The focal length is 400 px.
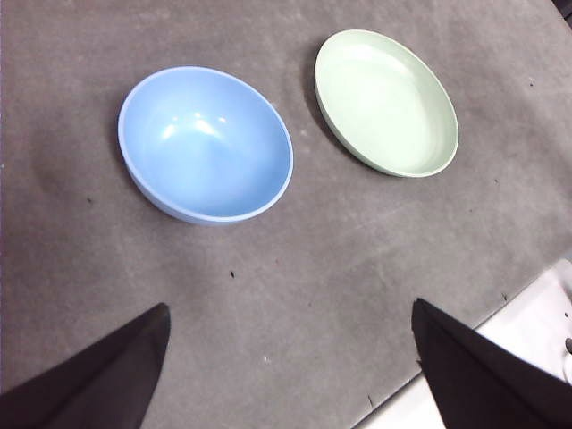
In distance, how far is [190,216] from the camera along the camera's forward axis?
0.927 feet

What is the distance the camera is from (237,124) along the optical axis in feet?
1.210

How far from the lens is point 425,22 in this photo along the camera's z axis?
0.626 meters

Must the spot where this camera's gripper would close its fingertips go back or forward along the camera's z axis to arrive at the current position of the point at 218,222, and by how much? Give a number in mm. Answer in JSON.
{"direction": "forward", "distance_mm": 169}

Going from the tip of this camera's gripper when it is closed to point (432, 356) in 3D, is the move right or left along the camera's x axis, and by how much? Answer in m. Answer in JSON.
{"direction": "right", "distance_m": 0.035}

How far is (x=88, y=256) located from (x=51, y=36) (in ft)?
0.660

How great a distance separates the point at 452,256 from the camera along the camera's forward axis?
45.8 centimetres

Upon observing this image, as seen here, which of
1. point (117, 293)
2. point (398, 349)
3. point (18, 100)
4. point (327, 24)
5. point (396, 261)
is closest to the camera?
point (117, 293)

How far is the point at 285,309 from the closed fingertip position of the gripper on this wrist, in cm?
23.0

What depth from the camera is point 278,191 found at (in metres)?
0.328

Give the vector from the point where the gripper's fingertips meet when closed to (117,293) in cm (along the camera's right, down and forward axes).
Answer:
(-12.8, 2.7, 17.3)

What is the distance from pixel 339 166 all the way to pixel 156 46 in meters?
0.217

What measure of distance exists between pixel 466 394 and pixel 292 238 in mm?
291

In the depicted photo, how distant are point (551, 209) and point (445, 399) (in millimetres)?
582

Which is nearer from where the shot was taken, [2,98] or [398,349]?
[2,98]

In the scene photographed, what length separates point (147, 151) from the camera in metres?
0.329

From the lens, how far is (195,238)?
338 millimetres

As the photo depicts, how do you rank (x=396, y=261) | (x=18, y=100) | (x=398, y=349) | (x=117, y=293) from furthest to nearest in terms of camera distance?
(x=396, y=261) > (x=398, y=349) > (x=18, y=100) > (x=117, y=293)

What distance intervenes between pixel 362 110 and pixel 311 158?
4.20 inches

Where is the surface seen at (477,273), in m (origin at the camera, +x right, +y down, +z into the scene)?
(0.210, 0.067, 0.463)

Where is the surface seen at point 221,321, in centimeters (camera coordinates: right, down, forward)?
(-5.6, 8.4, 32.0)

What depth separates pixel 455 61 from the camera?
0.621 m

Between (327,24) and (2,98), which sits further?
(327,24)

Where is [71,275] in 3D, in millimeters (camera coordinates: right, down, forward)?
(-156, 43, 287)

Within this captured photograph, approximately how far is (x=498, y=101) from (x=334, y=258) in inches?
16.76

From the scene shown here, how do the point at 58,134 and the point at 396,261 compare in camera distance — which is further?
the point at 396,261

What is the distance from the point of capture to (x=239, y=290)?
1.102 ft
